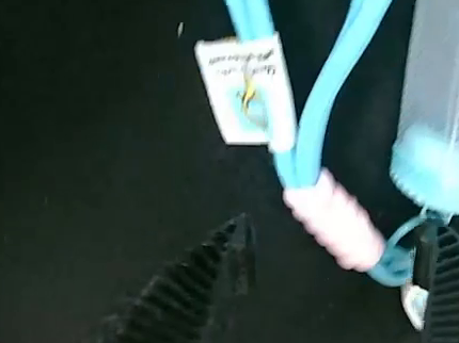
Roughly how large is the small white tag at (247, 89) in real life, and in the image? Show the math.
True span ≈ 3.2 cm
Edge pixels: (236, 40), (260, 143)
Span in pixels = √((260 - 236)² + (143 - 40)²) = 106 px
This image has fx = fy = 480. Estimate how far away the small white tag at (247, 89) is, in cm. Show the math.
Depth = focal length × true span / span in pixels = 480 × 3.2 / 106 = 14.5 cm
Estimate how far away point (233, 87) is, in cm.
14.0
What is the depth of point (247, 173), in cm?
15.5
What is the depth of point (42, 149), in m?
0.153
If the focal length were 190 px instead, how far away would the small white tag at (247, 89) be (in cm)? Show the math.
Depth = focal length × true span / span in pixels = 190 × 3.2 / 106 = 5.7 cm
